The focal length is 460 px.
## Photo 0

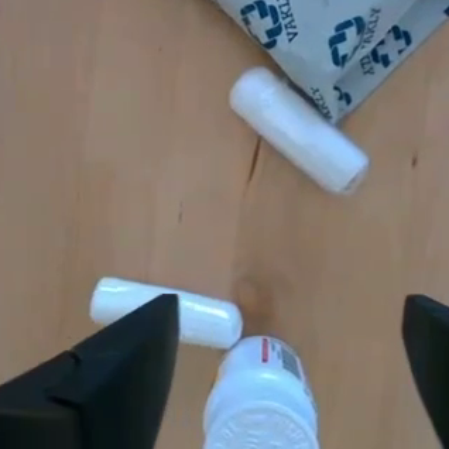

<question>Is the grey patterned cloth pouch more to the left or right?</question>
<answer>right</answer>
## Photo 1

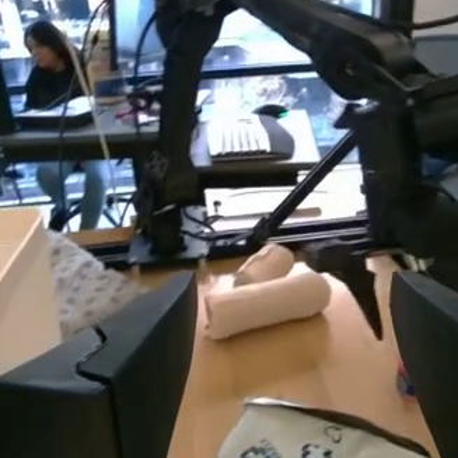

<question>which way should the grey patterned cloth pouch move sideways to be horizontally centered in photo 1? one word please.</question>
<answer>right</answer>
